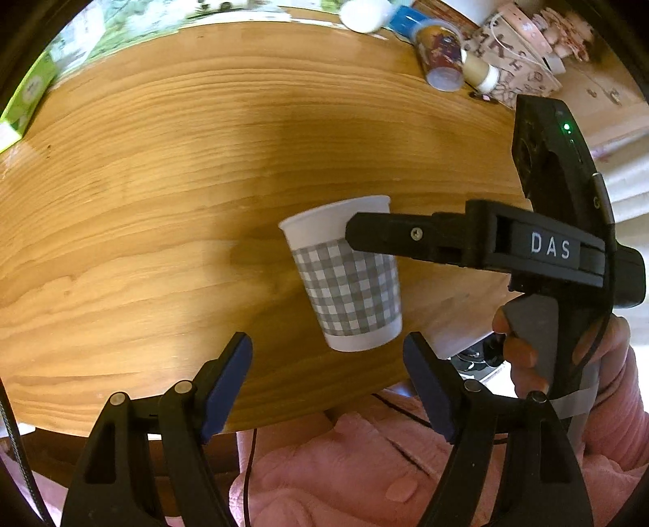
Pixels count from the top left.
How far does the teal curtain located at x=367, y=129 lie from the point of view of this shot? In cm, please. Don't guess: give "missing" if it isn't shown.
missing
